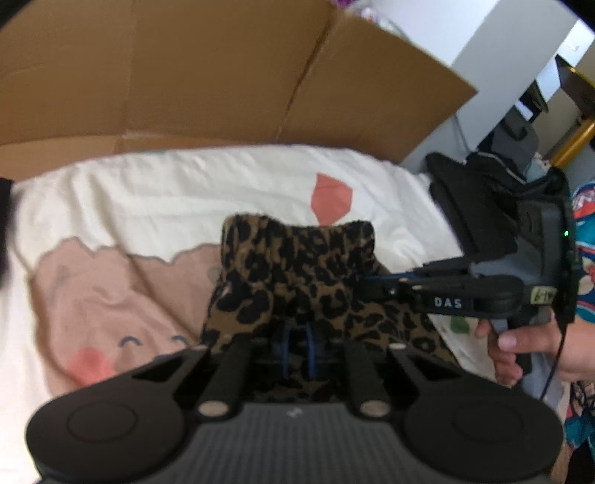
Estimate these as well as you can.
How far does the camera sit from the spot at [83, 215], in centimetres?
17.3 cm

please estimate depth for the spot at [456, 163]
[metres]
0.420 m

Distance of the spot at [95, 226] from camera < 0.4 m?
yes

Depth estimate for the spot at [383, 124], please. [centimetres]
33.9 cm

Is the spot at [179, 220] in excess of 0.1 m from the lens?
yes

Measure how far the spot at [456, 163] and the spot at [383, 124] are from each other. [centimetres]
18.9 cm

